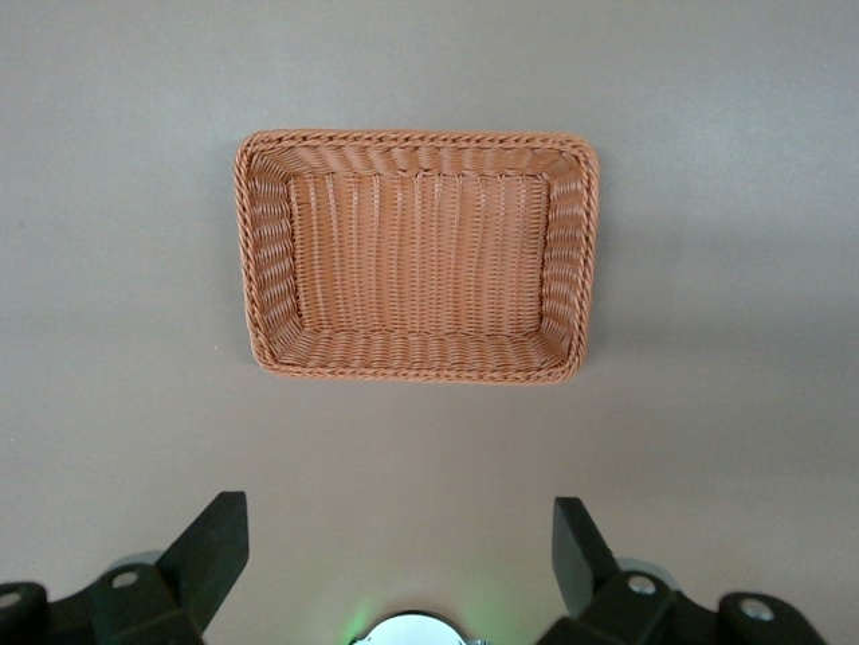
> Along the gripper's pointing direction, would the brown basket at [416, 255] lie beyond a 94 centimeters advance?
Nope.
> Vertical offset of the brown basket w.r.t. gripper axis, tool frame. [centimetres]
10.5 centimeters up in the wrist view.
